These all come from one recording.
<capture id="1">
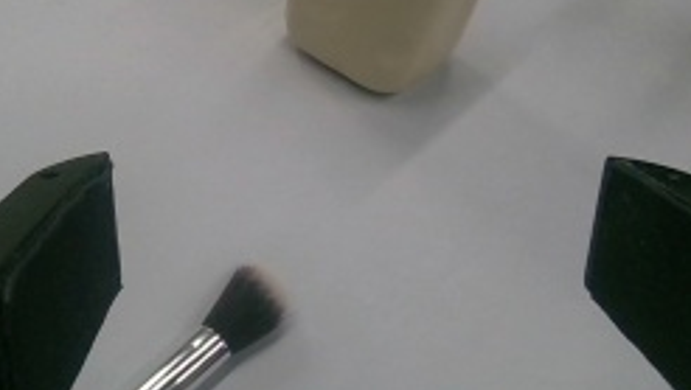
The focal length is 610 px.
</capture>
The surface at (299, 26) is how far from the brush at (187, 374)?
188 mm
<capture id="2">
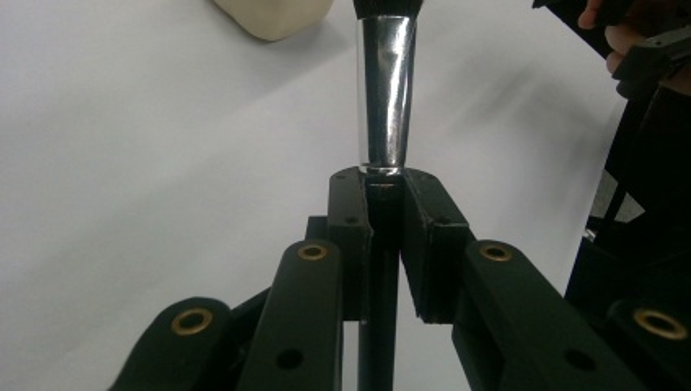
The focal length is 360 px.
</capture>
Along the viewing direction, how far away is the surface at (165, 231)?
174 mm
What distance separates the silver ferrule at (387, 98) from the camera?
82 mm
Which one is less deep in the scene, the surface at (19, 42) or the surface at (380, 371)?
the surface at (380, 371)
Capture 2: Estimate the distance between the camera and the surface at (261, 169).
209 mm
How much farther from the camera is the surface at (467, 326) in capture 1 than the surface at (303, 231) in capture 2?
40 mm
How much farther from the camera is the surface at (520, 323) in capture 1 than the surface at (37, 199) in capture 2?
89 mm
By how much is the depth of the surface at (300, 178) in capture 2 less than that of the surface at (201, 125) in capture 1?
66 mm
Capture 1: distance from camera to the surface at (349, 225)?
261 mm
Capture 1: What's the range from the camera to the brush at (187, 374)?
200 mm
